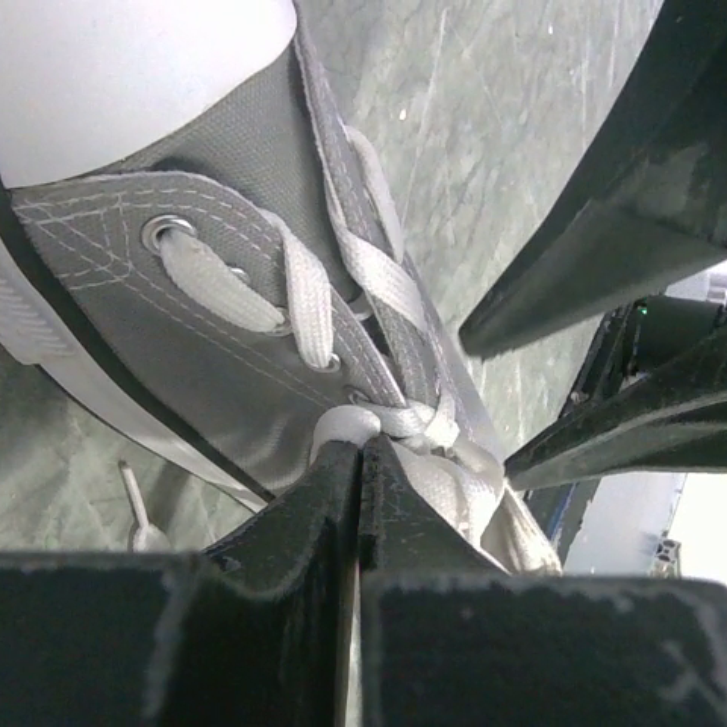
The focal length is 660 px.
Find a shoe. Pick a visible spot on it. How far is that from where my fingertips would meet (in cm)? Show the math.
Where the fingertips would meet: at (363, 444), depth ≈ 14.9 cm
Shoe: at (135, 180), depth ≈ 10.7 cm
Ahead = object depth - fingertip depth = 10.7 - 14.9 = -4.2 cm
Right of the fingertips ≈ -3.6 cm
Down from the fingertips ≈ -4.8 cm
Distance = sqrt(ahead^2 + right^2 + down^2) = sqrt((-4.2)^2 + (-3.6)^2 + (-4.8)^2) = 7.3 cm
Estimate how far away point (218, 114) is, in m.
0.114
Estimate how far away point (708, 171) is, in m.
0.137
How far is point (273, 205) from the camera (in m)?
0.126
